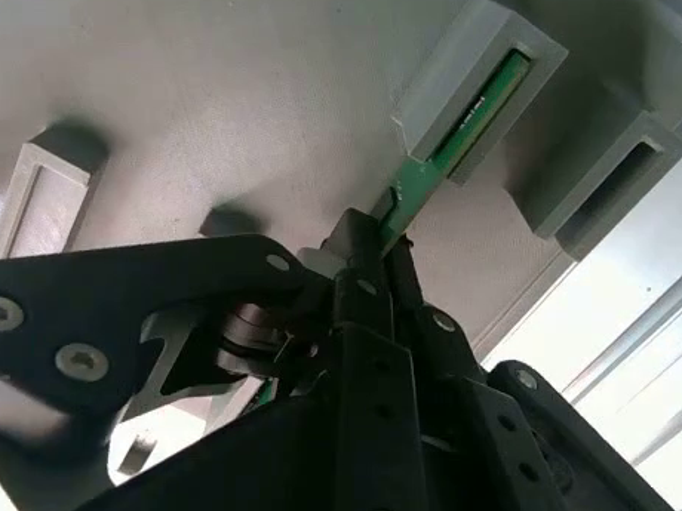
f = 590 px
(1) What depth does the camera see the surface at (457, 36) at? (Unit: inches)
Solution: 5.4 inches from the camera.
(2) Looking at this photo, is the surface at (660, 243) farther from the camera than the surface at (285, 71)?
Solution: Yep.
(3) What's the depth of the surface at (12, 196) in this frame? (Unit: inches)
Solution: The depth is 5.9 inches.
